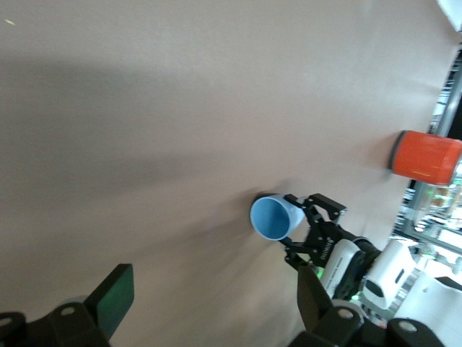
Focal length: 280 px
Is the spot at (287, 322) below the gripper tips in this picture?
yes

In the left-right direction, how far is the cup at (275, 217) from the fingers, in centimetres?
right by 8.9 centimetres

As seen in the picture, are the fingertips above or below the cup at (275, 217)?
below

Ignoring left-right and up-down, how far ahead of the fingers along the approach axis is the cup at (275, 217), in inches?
around 14.2 inches

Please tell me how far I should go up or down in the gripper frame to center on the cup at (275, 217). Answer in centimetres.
down by 4.6 centimetres

